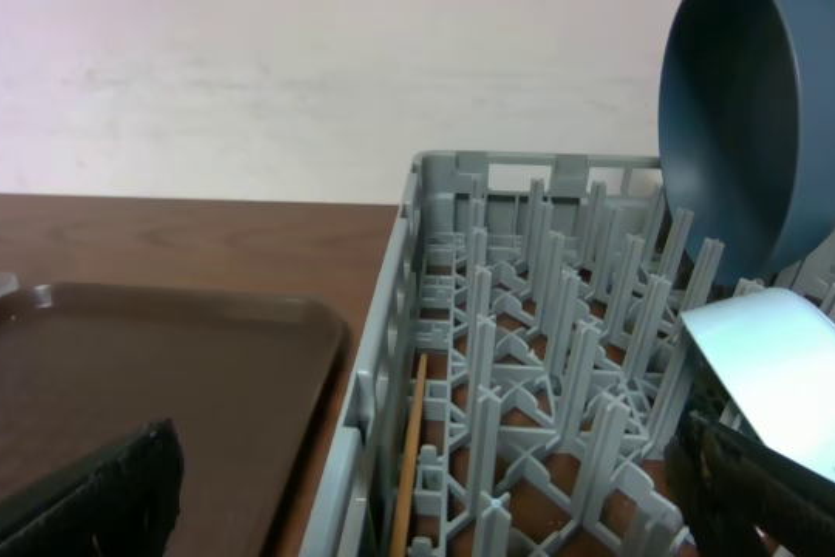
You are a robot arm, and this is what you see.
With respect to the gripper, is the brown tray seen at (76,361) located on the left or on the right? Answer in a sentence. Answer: That's left.
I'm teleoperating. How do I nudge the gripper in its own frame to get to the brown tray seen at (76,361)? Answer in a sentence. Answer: The gripper should go 25.1 cm to the left, 13.7 cm down and 23.2 cm forward.
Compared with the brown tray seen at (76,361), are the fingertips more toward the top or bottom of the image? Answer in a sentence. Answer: The fingertips are nearer the bottom of the image than the brown tray seen at (76,361).
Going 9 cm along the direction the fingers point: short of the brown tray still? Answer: Yes.
